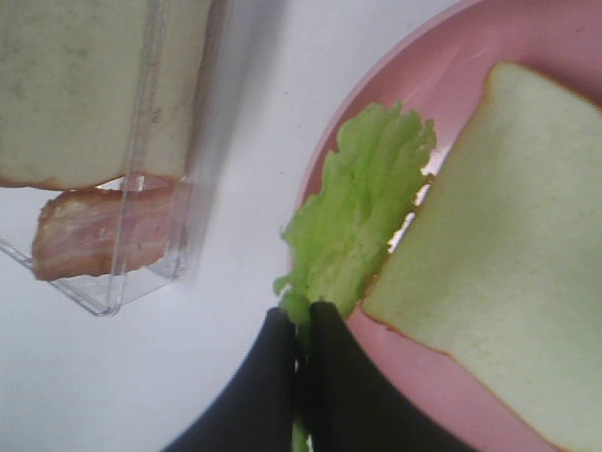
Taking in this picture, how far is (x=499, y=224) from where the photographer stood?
0.171m

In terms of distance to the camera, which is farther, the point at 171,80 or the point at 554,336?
the point at 171,80

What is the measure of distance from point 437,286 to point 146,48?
0.524 feet

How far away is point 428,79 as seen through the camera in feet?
0.629

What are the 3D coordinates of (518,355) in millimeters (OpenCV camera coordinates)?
(74, 44, 175)

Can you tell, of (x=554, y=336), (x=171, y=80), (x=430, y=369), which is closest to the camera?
(x=554, y=336)

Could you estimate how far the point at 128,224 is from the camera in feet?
0.824

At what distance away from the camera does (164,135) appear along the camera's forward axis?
252 millimetres

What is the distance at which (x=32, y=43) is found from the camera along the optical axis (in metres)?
0.177

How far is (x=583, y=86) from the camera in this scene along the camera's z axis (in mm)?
172

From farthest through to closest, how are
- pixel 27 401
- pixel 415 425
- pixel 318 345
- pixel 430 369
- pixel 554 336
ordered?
pixel 27 401 > pixel 430 369 > pixel 554 336 > pixel 318 345 > pixel 415 425

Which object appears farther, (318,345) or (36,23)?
(36,23)

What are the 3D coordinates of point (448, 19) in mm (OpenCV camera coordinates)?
(51, -72, 176)

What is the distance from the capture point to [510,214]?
0.555 ft

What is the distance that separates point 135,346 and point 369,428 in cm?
28.7

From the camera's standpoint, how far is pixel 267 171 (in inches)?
10.16

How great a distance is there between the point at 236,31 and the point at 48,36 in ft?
0.334

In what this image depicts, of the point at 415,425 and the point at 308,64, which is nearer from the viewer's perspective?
the point at 415,425

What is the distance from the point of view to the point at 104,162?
0.224 m

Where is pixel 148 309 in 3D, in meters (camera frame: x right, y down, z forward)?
(-0.096, 0.052, 0.318)

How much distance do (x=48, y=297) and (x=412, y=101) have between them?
30.9 cm

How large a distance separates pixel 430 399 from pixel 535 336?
0.065 metres

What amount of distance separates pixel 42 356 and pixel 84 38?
0.282m
